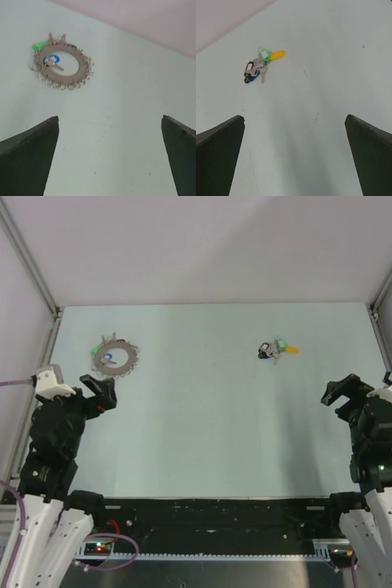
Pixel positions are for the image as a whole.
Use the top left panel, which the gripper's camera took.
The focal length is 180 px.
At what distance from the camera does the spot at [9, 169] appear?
Along the camera's viewing axis, the spot at [9, 169] is 8.0 centimetres out.
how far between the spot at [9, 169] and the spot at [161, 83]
The distance from the spot at [9, 169] to the spot at [161, 83] is 56.7 centimetres.
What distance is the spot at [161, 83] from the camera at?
Looking through the camera, the spot at [161, 83] is about 58.1 centimetres away.
